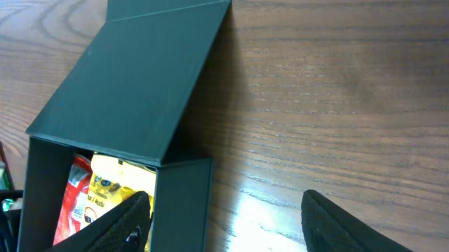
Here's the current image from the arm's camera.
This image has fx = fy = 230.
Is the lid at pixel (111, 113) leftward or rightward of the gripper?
Left
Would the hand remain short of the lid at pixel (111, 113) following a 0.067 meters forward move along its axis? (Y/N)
Y
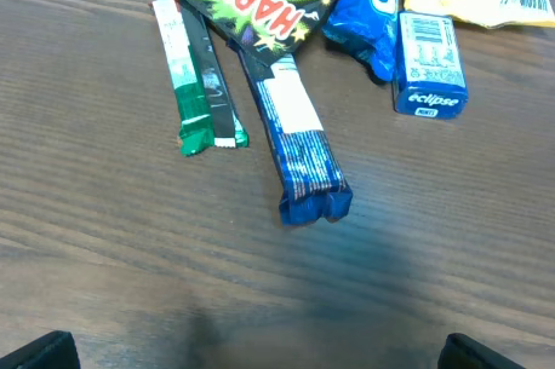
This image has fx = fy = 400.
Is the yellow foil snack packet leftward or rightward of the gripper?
Right
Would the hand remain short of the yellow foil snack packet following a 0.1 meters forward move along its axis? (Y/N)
Y
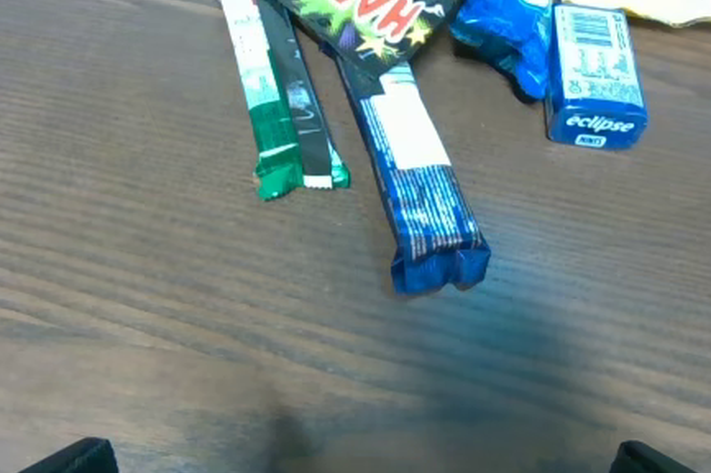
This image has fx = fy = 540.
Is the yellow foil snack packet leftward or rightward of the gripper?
Right
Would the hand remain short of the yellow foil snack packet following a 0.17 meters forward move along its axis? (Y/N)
Y
